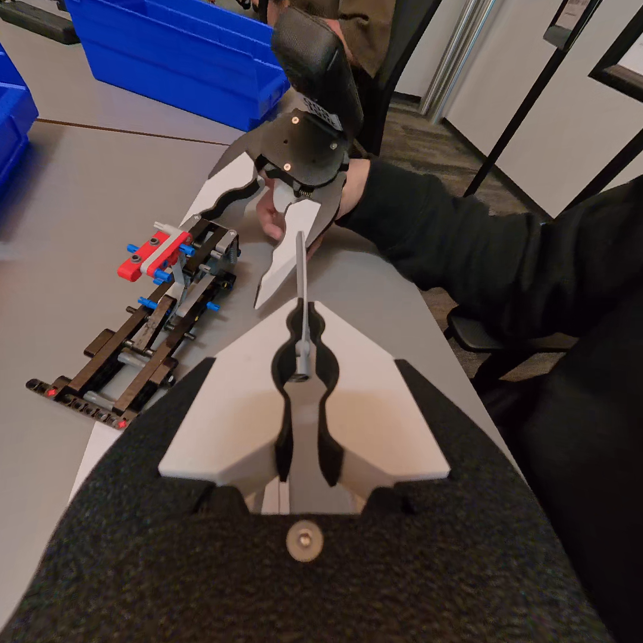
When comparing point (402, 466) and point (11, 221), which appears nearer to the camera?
point (402, 466)

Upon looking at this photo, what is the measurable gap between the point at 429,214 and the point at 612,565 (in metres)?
0.31

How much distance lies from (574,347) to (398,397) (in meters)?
0.30

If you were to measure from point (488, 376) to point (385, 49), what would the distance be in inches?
33.48

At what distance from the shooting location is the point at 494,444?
71 millimetres

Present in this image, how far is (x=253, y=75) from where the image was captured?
1.470 feet

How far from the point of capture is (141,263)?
0.546ft

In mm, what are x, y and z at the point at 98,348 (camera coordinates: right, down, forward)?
(-152, 19, 197)

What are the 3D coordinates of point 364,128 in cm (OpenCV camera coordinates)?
(14.7, -67.3, 109.6)

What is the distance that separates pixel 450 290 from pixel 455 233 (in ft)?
0.24

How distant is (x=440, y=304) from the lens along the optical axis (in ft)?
5.05

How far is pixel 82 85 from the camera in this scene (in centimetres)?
47.0

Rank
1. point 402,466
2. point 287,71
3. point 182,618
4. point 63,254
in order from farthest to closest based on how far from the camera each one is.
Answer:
point 63,254 > point 287,71 > point 402,466 > point 182,618

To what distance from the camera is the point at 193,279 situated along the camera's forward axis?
9.73 inches

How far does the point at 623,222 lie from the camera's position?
285 millimetres

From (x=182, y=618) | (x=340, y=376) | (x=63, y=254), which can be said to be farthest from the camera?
(x=63, y=254)

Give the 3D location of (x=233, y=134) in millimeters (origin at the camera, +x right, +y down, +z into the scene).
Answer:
(-144, -302, 497)

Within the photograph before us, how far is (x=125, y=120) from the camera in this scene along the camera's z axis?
437 mm

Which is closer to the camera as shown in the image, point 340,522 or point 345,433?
point 340,522

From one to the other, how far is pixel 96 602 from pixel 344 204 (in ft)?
1.03

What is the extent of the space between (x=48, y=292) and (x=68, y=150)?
9.02 inches

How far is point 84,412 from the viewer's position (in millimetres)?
177

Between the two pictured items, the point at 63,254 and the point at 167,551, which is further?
the point at 63,254
